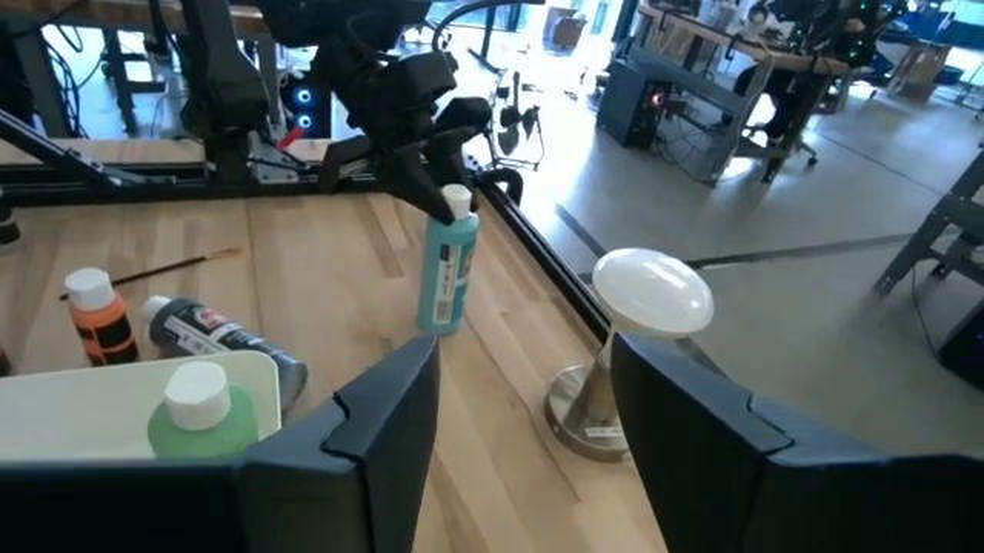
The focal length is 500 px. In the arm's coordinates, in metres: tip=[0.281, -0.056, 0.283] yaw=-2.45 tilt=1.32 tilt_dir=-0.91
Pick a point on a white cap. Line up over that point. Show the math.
White cap: at (196, 392)
Where the gripper would land: below the image
Gap right in the image: about -0.136 m
Gap up in the image: about 0.082 m
Image right, in the arm's axes = (cos(yaw), sin(yaw)) = (cos(-2.45), sin(-2.45)) = (-0.770, -0.638)
Image up, in the arm's axes = (-sin(yaw), cos(yaw)) = (0.638, -0.770)
Move = gap right * image right + gap up * image up = -0.136 * (-0.770, -0.638) + 0.082 * (0.638, -0.770) = (0.157, 0.024) m
Target = tip + move = (0.281, -0.056) + (0.157, 0.024) = (0.438, -0.032) m
Length of the move = sqrt(0.157^2 + 0.024^2) = 0.159 m
Lined up before the move (within 0.02 m)? 0.159 >= 0.02, so no
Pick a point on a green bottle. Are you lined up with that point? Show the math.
Green bottle: at (203, 424)
Where the gripper would land: below the image
Gap right in the image: about -0.132 m
Gap up in the image: about 0.077 m
Image right, in the arm's axes = (cos(yaw), sin(yaw)) = (cos(-2.45), sin(-2.45)) = (-0.770, -0.638)
Image up, in the arm's axes = (-sin(yaw), cos(yaw)) = (0.638, -0.770)
Move = gap right * image right + gap up * image up = -0.132 * (-0.770, -0.638) + 0.077 * (0.638, -0.770) = (0.151, 0.025) m
Target = tip + move = (0.281, -0.056) + (0.151, 0.025) = (0.432, -0.031) m
Length of the move = sqrt(0.151^2 + 0.025^2) = 0.153 m
Lined up (within 0.02 m)? 0.153 >= 0.02, so no
